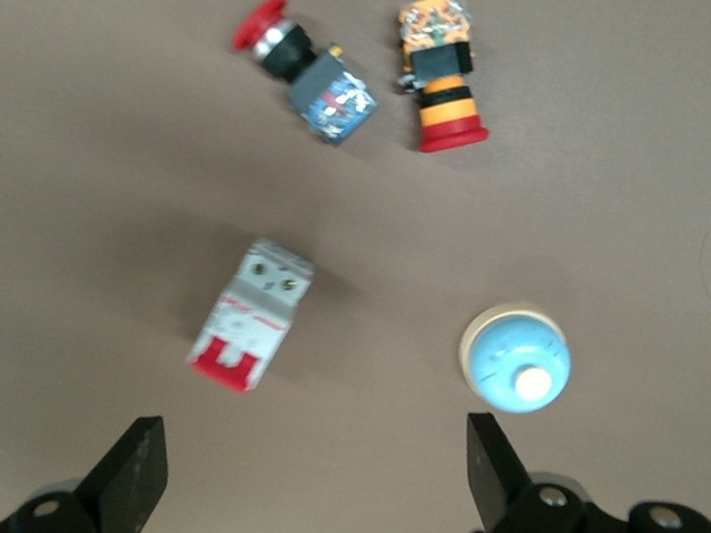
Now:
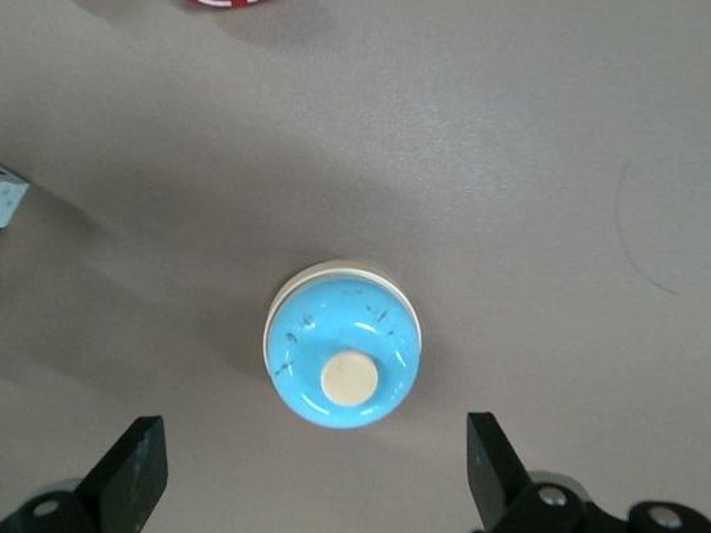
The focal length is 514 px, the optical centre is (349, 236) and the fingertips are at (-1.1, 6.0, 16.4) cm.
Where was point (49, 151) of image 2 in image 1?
[326, 243]
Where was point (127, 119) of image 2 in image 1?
[375, 222]
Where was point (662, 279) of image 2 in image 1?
out of view
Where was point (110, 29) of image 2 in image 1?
[364, 166]
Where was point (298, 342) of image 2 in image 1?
[498, 362]
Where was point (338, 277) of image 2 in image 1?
[514, 317]
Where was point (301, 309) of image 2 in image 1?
[497, 341]
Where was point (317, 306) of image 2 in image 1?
[507, 339]
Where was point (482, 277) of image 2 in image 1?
[605, 310]
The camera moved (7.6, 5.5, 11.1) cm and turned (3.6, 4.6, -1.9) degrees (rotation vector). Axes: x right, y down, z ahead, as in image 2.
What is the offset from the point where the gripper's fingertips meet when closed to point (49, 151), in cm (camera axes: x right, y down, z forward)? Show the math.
Same point in image 1: (326, 243)
Lens distortion: small
With the camera's turn undone = (326, 243) rotated by (-3.6, -4.6, 1.9) degrees = (284, 274)
Parallax in x = 284 - 49 = 235 px
Pixels from centre = 284 - 349 = -65 px
Depth = (focal length · move right - pixels from centre · move ahead) / parallax = (514 · 7.6 - (-65) · 11.1) / 235 = (3906.4 - (-721.5)) / 235 = 4627.9 / 235 = 19.7 cm
Right of the camera = (x - centre x) · depth / focal length = (49 - 349) · 19.7 / 514 = -11.5 cm
Down from the camera = (y - centre y) · depth / focal length = (151 - 236) · 19.7 / 514 = -3.3 cm
Offset = (right, down, depth) - fingertips = (-11.5, -3.3, 19.7) - (-1.1, 6.0, 16.4) = (-10.4, -9.3, 3.3) cm
Is that point where the fingertips would close? no
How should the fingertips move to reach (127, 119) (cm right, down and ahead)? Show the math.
Same point in image 1: (375, 222)
Lens distortion: small
With the camera's turn undone = (375, 222) rotated by (-3.6, -4.6, 1.9) degrees = (334, 255)
Parallax in x = 334 - 127 = 207 px
Pixels from centre = 334 - 349 = -15 px
Depth = (focal length · move right - pixels from centre · move ahead) / parallax = (514 · 7.6 - (-15) · 11.1) / 207 = (3906.4 - (-166.5)) / 207 = 4072.9 / 207 = 19.7 cm
Right of the camera = (x - centre x) · depth / focal length = (127 - 349) · 19.7 / 514 = -8.5 cm
Down from the camera = (y - centre y) · depth / focal length = (119 - 236) · 19.7 / 514 = -4.5 cm
Offset = (right, down, depth) - fingertips = (-8.5, -4.5, 19.7) - (-1.1, 6.0, 16.4) = (-7.4, -10.5, 3.3) cm
Is that point where the fingertips would close? no
